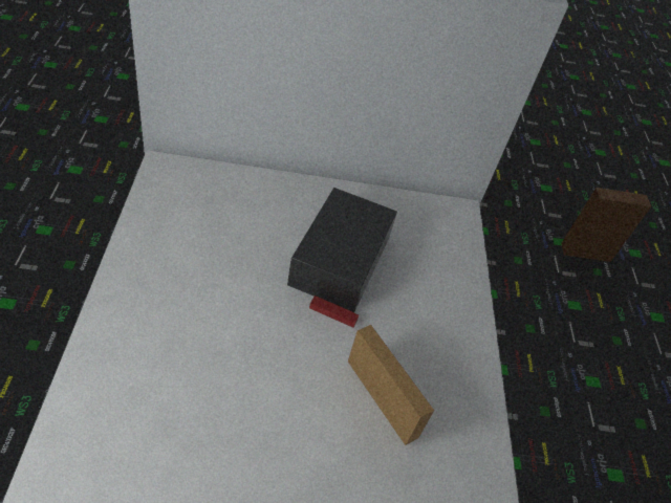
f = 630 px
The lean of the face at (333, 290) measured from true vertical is 0°.
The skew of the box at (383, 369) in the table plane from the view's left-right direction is 58°.
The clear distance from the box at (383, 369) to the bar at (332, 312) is 5 cm.
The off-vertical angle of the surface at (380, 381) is 0°.
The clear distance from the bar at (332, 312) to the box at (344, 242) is 1 cm.
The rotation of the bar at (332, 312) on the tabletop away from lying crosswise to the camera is 23°.
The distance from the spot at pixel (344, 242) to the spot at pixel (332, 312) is 12 cm.
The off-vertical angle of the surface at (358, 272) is 90°.
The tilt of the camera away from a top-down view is 42°.
